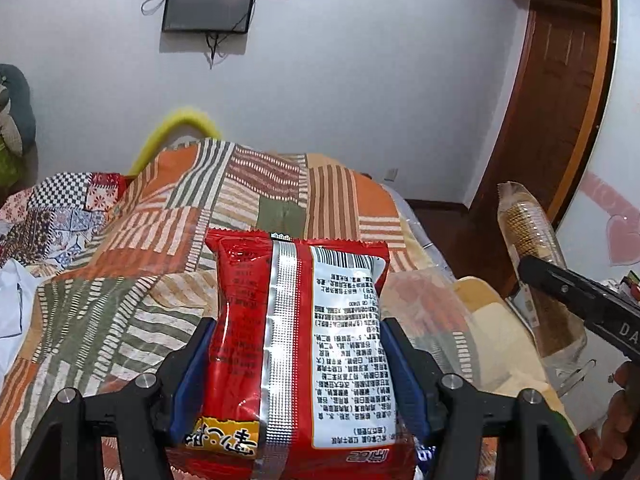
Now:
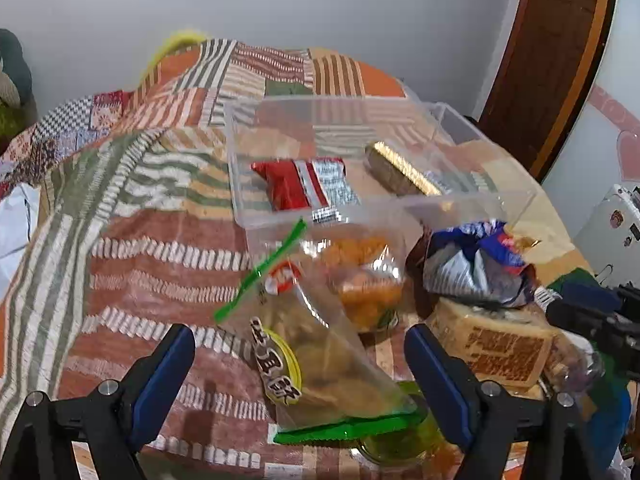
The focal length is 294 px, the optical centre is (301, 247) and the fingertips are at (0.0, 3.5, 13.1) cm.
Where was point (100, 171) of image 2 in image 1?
[94, 322]
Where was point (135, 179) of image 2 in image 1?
[128, 341]
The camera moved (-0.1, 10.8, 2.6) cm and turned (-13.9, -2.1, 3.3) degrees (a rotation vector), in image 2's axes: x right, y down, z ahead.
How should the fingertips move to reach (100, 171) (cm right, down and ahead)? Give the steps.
Match in image 1: (94, 322)
Lens distortion: too large to triangulate
Estimated depth ~ 24.4 cm
Right of the camera ~ -20.8 cm
Down from the camera ~ -7.8 cm
Offset = (right, down, depth) - fingertips = (-20.8, -7.8, 24.4) - (0.0, 3.5, 13.1) = (-20.8, -11.3, 11.3) cm
Between the fingers? no
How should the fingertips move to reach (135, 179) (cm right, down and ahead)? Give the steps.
Match in image 1: (128, 341)
Lens distortion: too large to triangulate
Estimated depth ~ 25.2 cm
Right of the camera ~ -16.4 cm
Down from the camera ~ -6.8 cm
Offset = (right, down, depth) - fingertips = (-16.4, -6.8, 25.2) - (0.0, 3.5, 13.1) = (-16.4, -10.3, 12.1) cm
Between the fingers? no
